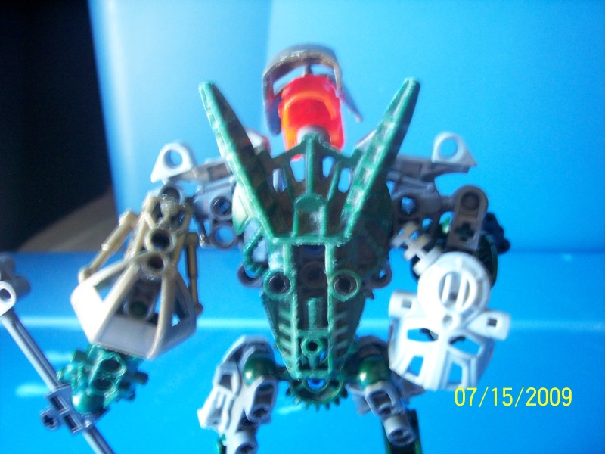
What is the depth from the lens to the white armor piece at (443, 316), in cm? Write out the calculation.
Edge pixels: (416, 227), (416, 385)
Actual size across the view ≈ 4.0 cm
Size in pixels = 385 - 227 = 158 px
Focal length ≈ 680 px
Depth = focal length · actual size / size in pixels = 680 · 4.0 / 158 = 17.2 cm
